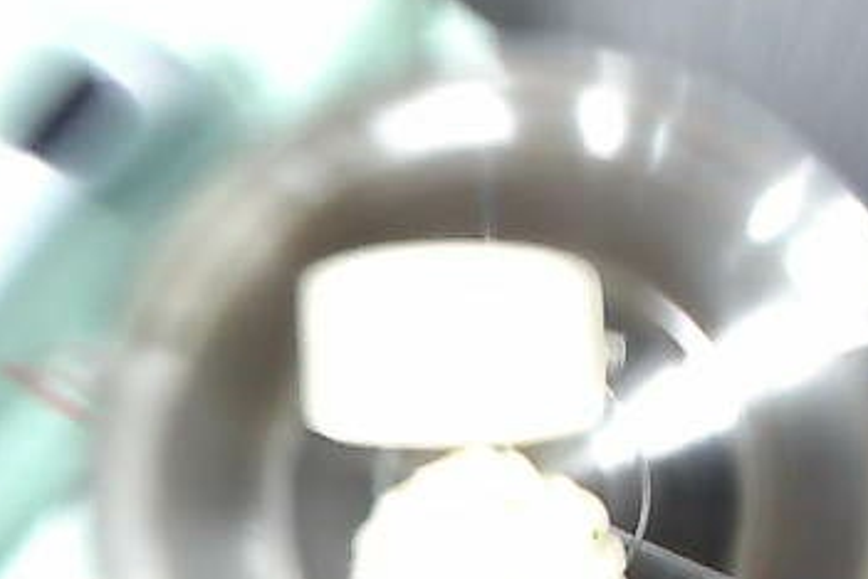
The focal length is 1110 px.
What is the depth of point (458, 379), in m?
0.21
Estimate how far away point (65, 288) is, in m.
0.26
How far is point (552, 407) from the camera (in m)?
0.22
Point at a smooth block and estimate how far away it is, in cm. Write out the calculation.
Position in the image: (451, 342)
Edges: (297, 346), (607, 346)
Apparent span = 607 − 297 = 310 px
Physical span ≈ 6.3 cm
Depth = focal length × physical span / apparent span = 1110 × 6.3 / 310 = 22.6 cm
